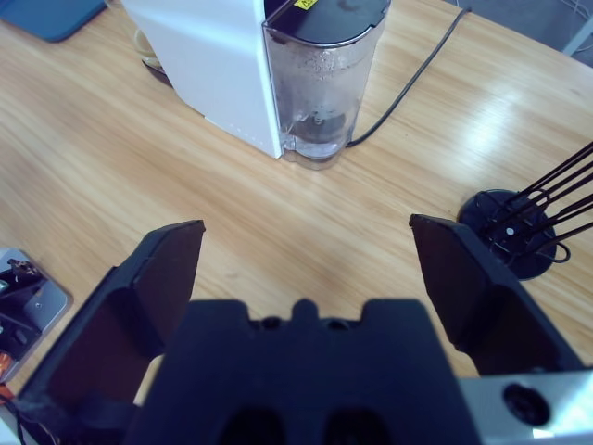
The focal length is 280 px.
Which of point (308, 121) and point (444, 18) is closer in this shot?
point (308, 121)

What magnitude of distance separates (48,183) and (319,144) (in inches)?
13.89

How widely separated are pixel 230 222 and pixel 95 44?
1.314 ft

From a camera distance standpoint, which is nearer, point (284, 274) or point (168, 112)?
point (284, 274)

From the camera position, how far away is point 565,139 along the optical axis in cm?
36.6

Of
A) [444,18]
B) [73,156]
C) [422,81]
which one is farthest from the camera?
[444,18]

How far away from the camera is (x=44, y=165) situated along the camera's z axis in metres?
0.36

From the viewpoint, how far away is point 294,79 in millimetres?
230

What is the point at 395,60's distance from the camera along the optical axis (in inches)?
16.32

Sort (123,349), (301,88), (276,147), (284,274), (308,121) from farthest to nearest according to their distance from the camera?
(276,147) > (284,274) > (308,121) > (301,88) > (123,349)

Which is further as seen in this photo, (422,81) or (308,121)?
(422,81)

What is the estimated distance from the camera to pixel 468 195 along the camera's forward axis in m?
0.34

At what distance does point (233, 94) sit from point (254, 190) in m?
0.11

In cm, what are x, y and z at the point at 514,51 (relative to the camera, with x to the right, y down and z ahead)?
(33.0, -28.9, 42.0)

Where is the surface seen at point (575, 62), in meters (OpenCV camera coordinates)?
(0.431, -0.274, 0.413)

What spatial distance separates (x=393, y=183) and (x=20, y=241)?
1.518ft

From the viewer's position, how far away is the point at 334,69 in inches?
8.46

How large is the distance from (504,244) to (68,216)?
0.52m

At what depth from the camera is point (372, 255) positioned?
316 millimetres

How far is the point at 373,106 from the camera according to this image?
1.269 feet

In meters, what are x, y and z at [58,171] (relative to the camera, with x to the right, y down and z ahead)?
(-0.323, -0.084, 0.356)

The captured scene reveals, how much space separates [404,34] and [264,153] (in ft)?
1.01

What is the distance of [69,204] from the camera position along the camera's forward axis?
340 millimetres
